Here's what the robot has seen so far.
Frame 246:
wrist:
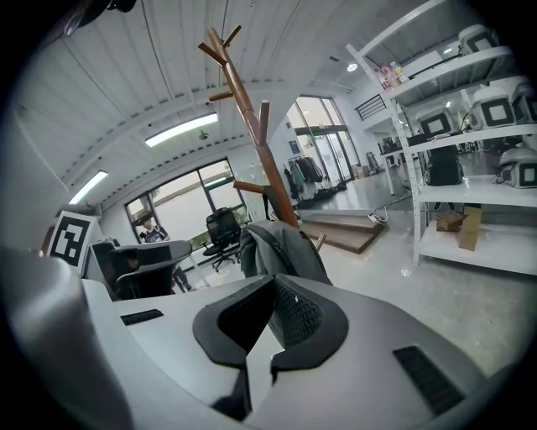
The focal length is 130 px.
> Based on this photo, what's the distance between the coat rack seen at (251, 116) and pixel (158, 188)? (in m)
Best guess: 4.22 meters.
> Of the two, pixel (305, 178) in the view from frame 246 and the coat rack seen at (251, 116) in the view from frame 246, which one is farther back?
Pixel (305, 178) in the view from frame 246, it's more distant.
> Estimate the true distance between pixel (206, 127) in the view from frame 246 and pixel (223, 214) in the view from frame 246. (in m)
Best guess: 1.93 meters.
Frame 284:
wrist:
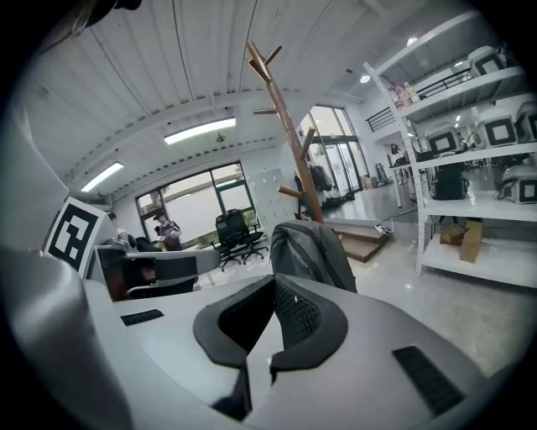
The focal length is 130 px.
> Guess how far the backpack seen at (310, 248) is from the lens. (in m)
About 0.26 meters from the camera.
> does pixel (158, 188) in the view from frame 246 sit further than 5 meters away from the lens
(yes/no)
no
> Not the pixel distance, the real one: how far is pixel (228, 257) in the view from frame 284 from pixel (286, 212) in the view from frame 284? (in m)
Just about 1.87 meters.
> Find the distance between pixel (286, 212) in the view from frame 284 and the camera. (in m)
The camera is 3.43 meters from pixel (286, 212) in the view from frame 284.
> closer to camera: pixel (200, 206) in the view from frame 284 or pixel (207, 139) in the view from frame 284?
Pixel (207, 139) in the view from frame 284, it seems.
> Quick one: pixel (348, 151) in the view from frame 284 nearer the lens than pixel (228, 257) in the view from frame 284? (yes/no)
no
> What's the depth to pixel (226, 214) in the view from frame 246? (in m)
Roughly 2.73 meters.
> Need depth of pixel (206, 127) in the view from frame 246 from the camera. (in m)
The depth is 2.17 meters.
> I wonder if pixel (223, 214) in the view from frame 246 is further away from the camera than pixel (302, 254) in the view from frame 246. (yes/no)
yes
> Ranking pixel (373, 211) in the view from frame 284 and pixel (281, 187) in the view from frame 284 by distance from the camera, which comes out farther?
Pixel (373, 211) in the view from frame 284, it's more distant.
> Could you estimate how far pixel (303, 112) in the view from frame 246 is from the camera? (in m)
Roughly 4.25 meters from the viewpoint.
